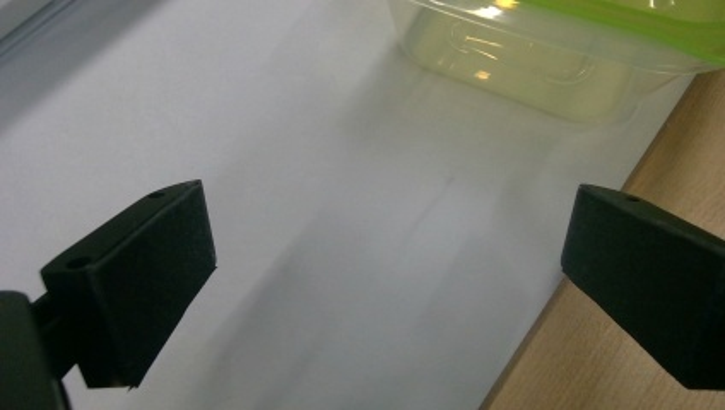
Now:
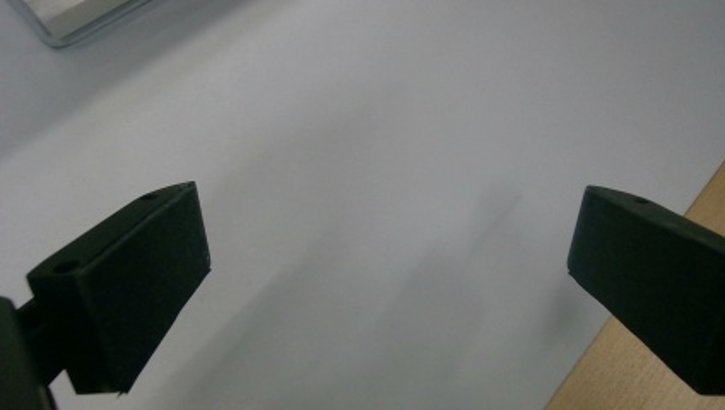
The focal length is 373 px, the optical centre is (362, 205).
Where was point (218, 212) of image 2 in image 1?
hidden
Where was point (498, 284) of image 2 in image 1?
[430, 276]
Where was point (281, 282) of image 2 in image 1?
[206, 299]
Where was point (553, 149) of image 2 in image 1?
[487, 122]
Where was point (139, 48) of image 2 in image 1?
[53, 65]
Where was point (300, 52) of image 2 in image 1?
[218, 48]
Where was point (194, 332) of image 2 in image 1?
hidden
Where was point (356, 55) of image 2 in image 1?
[277, 44]
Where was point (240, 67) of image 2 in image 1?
[157, 73]
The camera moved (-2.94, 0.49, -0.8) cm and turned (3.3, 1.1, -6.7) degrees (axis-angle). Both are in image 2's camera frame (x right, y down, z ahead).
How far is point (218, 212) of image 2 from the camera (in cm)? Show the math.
In image 1: hidden, so can't triangulate
Depth ≈ 13.9 cm
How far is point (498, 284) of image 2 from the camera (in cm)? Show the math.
In image 1: (430, 276)
Lens distortion: small
Corrected for the turn = (430, 276) rotated by (-3.3, -1.1, 6.7) degrees = (413, 305)
Disparity in x = 413 - 498 = -85 px
Pixels from centre = 413 - 362 = 51 px
Depth = (focal length * move right - pixels from centre * move ahead) / disparity = (373 * (-2.94) - 51 * (-0.8)) / (-85) = (-1096.62 - (-40.8)) / (-85) = -1055.82 / (-85) = 12.4 cm
